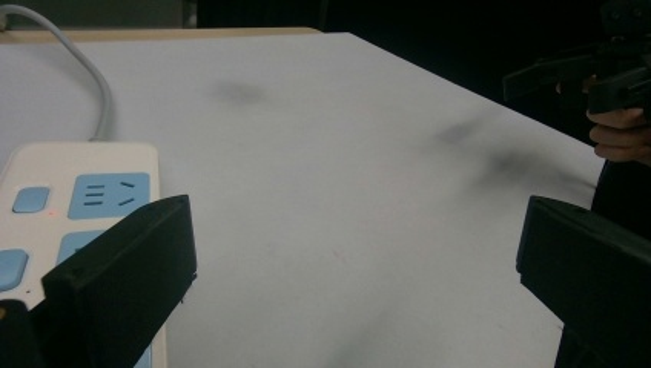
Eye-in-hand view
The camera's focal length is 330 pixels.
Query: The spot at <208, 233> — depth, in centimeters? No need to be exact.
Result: Around 20 cm.
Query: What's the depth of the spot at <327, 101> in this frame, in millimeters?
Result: Depth: 391 mm.
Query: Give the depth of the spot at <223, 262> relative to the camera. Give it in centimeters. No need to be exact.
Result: 19 cm from the camera.
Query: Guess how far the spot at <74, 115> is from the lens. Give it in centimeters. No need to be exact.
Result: 26 cm.
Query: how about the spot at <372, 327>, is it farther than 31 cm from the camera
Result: no
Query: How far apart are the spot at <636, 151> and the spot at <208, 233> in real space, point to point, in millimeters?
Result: 369 mm
